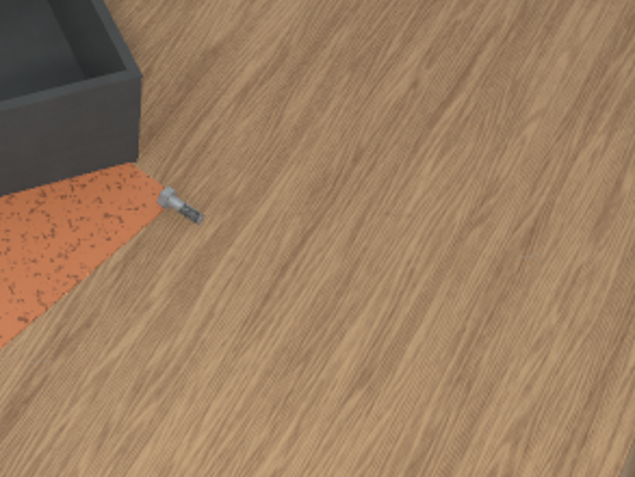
Along the camera's viewing axis, the point at (215,79) is 1.70 m out.
The distance from the point at (24,152) to the point at (430,298) is 0.39 m.
The point at (293,259) and the point at (343,311) are 0.07 m apart.
From where the picture was taken, the point at (430,298) is about 1.56 m away.
